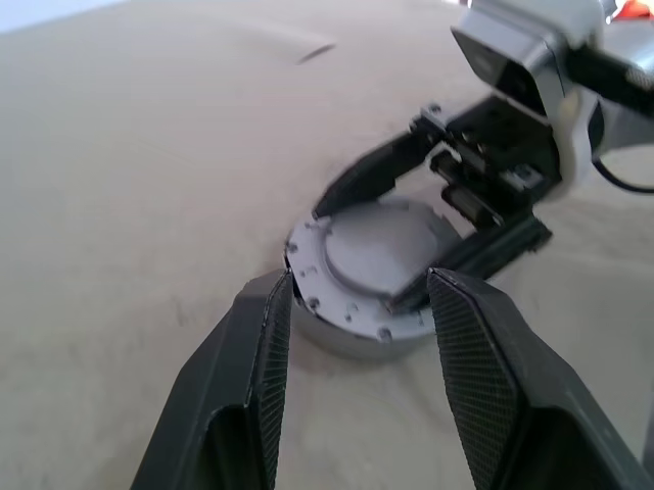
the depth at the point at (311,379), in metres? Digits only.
0.191
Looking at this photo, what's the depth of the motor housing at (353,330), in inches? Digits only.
6.9
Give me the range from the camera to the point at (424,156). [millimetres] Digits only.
223
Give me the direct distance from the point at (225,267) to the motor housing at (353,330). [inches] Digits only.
3.7
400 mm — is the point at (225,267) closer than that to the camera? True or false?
True.
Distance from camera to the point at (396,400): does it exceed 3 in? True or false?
True.
